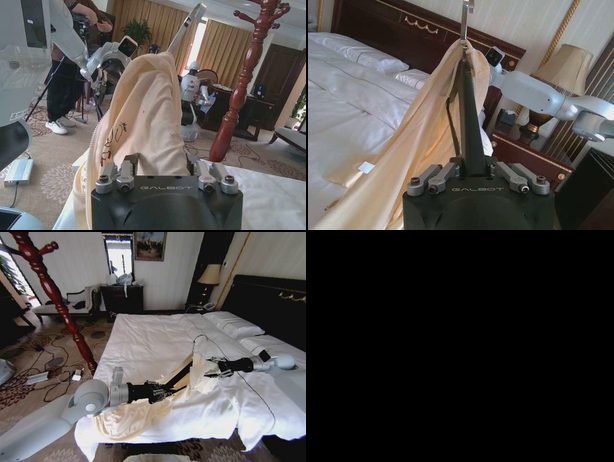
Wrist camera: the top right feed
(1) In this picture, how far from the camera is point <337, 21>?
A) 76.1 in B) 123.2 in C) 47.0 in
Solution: A
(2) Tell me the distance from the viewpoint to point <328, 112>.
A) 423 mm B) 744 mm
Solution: B
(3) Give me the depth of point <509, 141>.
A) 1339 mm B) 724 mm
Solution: A
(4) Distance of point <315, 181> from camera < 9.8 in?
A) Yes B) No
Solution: B
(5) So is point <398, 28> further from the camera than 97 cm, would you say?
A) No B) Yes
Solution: B
